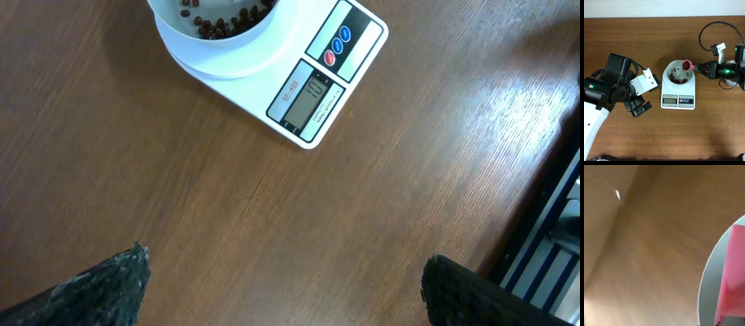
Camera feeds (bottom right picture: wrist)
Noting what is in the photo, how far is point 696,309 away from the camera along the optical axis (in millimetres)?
365

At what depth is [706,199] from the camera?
1.465ft

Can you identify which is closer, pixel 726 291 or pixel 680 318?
pixel 726 291

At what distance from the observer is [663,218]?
0.580m

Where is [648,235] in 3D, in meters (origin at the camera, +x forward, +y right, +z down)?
(0.629, -0.034, -0.024)

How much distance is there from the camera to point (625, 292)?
635 millimetres

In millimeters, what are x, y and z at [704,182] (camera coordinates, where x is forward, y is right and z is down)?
(469, 73, -113)

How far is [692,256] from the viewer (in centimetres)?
42.1

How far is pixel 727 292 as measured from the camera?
10.5 centimetres

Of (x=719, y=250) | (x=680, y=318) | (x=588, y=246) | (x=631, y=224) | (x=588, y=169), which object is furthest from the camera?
(x=588, y=246)

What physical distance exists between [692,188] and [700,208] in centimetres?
7.0

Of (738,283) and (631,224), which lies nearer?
(738,283)

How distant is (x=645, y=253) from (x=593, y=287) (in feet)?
1.217

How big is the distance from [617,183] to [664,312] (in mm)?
601

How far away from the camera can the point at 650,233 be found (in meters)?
0.623

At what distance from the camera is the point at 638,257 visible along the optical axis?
63.3 cm

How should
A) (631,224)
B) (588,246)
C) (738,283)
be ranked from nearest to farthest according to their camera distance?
1. (738,283)
2. (631,224)
3. (588,246)

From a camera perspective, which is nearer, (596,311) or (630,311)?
(630,311)

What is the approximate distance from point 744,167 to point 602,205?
650 millimetres

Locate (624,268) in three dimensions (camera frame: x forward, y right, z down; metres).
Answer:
(0.701, -0.098, 0.057)

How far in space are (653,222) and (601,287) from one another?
301 millimetres

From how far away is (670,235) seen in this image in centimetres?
51.9

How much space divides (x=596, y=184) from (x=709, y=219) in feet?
1.958
